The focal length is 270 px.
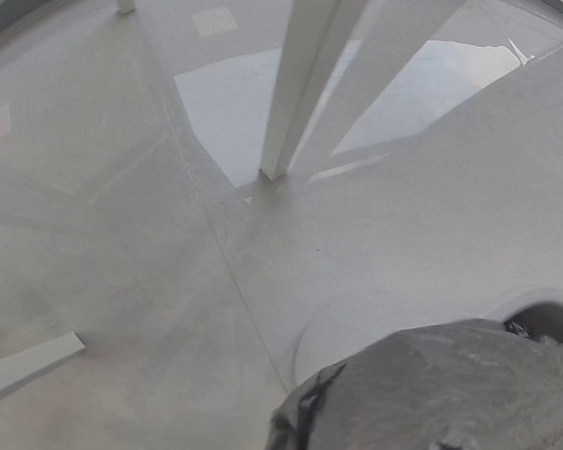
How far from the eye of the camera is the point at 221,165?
330mm

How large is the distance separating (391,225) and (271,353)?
231 mm

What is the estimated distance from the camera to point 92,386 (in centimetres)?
25.8

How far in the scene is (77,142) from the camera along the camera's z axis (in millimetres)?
309

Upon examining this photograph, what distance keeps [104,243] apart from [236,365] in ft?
0.71

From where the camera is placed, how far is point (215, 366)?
287 mm

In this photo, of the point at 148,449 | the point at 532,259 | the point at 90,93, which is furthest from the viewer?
the point at 532,259

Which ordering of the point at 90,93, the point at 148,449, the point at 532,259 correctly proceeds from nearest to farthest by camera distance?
the point at 148,449 → the point at 90,93 → the point at 532,259

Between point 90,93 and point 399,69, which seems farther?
point 399,69

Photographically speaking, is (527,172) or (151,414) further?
(527,172)

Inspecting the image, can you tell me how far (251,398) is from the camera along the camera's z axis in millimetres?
284

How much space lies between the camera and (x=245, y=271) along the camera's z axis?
313 millimetres

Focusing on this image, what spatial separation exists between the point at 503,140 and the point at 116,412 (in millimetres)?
764

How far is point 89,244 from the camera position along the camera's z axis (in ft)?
0.95

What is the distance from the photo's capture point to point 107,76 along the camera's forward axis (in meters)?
0.33

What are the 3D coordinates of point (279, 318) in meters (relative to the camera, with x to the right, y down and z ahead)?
(-0.003, 0.111, 0.308)

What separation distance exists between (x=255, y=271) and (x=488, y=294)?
37.8cm

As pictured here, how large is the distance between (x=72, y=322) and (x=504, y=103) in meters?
0.82

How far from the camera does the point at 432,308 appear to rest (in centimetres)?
34.2

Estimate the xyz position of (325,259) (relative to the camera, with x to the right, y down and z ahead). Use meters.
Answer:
(0.054, 0.042, 0.329)

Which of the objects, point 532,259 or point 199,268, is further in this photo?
point 532,259

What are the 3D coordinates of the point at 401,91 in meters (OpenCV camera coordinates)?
(0.182, -0.217, 0.393)

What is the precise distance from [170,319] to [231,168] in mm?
193
